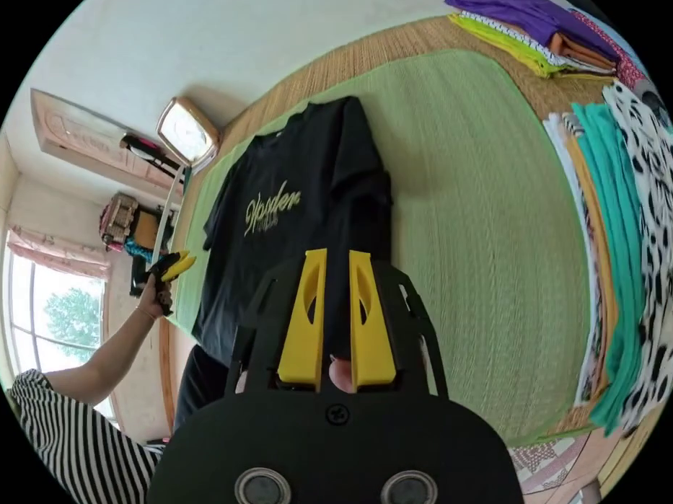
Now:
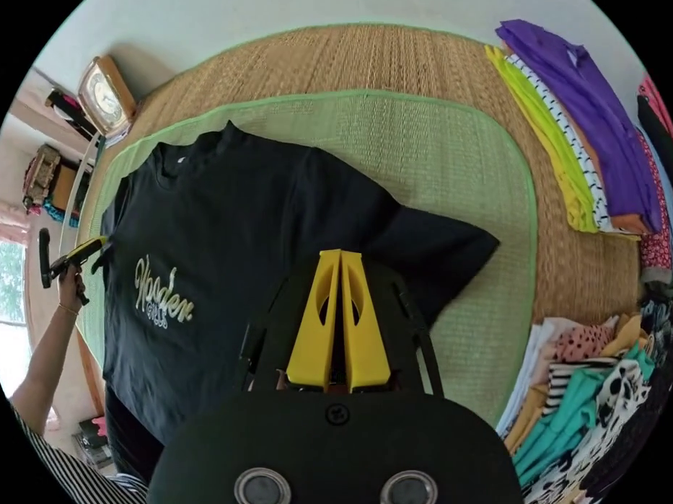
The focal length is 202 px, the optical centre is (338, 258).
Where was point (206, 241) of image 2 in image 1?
[312, 156]
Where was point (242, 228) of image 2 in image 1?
[337, 138]
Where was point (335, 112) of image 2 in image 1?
[375, 78]
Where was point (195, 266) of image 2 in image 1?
[305, 171]
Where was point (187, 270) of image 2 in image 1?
[298, 177]
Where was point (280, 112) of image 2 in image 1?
[343, 89]
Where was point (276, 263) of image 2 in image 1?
[364, 141]
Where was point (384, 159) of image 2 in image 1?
[409, 85]
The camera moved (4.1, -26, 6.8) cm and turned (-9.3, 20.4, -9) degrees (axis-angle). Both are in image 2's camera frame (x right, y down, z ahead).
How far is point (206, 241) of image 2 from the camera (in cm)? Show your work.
Same point in image 1: (312, 156)
Lens distortion: too large to triangulate
Depth ≈ 24.2 cm
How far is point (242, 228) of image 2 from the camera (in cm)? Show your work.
Same point in image 1: (337, 138)
Lens distortion: too large to triangulate
Depth ≈ 23.3 cm
